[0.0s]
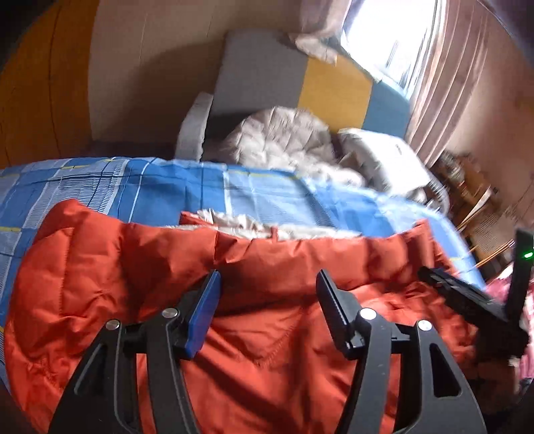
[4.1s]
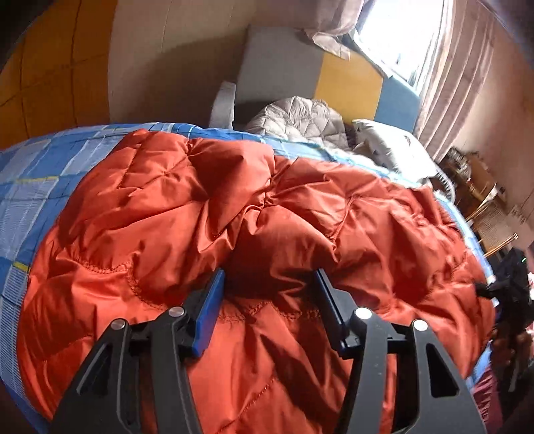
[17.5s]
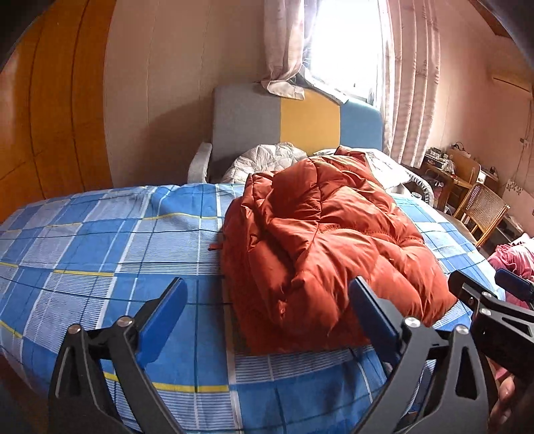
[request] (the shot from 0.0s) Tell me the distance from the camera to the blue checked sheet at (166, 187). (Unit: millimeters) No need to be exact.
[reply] About 268 millimeters.
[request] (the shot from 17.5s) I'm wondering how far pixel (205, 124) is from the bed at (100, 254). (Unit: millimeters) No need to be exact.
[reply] About 1219 millimeters.
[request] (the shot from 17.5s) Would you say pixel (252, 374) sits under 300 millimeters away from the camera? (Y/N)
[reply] Y.
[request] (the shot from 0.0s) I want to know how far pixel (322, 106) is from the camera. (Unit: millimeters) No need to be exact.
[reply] About 825 millimeters.
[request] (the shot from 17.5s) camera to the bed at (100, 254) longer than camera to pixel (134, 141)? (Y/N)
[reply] N.
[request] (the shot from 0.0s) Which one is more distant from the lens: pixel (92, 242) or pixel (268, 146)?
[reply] Pixel (268, 146).
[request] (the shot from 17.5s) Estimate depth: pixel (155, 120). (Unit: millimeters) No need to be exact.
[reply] About 1166 millimeters.
